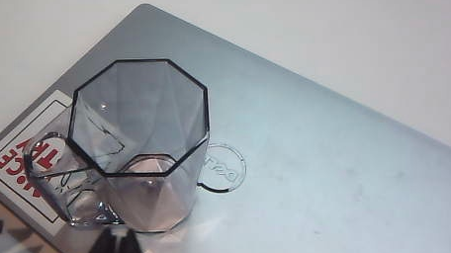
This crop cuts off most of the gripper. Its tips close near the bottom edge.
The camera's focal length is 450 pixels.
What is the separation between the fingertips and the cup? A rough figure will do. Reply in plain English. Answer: approx 25 centimeters
